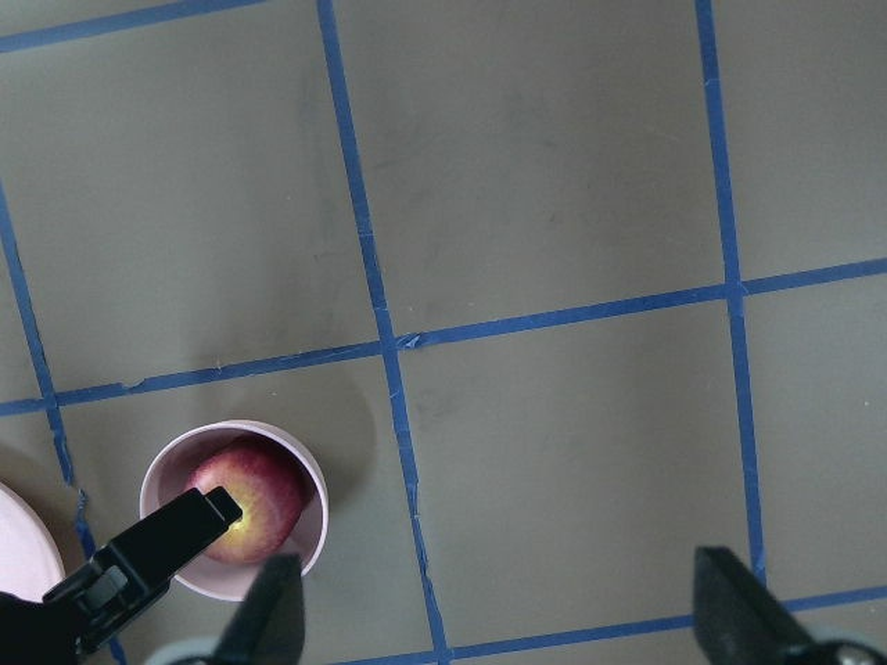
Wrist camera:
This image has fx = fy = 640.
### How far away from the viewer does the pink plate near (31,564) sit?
18.3 inches

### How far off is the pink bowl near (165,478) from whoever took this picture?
16.4 inches

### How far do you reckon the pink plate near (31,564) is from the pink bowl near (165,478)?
5.8 inches

